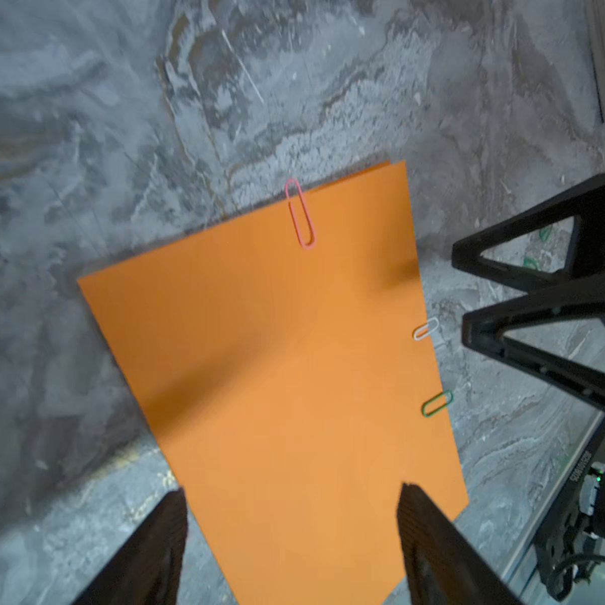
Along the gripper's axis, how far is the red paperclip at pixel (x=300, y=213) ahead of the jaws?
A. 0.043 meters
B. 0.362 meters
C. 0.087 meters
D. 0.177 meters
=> C
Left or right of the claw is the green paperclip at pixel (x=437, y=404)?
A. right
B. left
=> A
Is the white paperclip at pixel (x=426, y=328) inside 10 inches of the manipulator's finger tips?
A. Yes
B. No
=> A
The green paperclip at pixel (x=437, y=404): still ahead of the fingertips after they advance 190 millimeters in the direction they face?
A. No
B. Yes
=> A
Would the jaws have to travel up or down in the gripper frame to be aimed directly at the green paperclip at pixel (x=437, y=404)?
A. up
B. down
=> B
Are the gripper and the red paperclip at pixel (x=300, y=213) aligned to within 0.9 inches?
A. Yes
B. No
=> B
